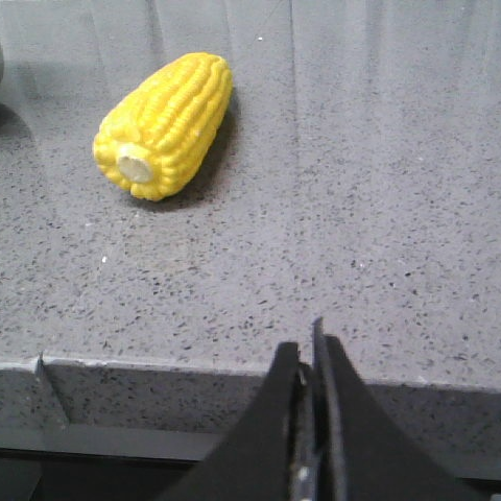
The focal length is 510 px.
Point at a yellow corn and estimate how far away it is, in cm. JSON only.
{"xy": [151, 143], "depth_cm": 24.5}
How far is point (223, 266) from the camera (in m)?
0.227
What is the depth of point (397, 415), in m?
0.180
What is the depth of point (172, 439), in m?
0.200
